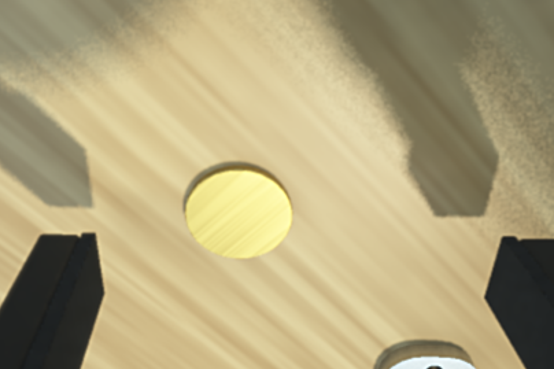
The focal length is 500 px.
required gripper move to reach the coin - Left by 9 millimeters; up by 1 millimeter; forward by 14 millimeters.
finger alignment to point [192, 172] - Left by 19 millimeters; up by 8 millimeters.
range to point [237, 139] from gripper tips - 24 millimeters.
